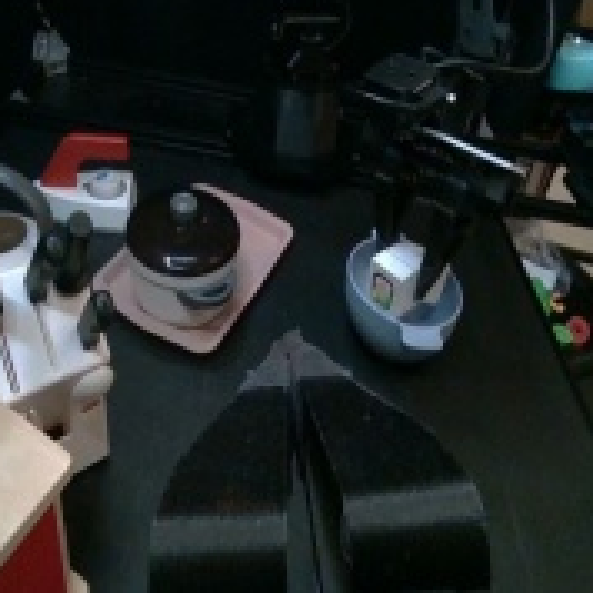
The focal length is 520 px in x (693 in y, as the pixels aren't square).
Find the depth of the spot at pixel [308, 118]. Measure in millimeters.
611
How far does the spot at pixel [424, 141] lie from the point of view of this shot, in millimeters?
387
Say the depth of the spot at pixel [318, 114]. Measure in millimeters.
613
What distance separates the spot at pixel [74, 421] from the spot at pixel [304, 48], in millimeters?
389
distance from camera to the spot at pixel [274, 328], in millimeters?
483
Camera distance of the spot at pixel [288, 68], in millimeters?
586
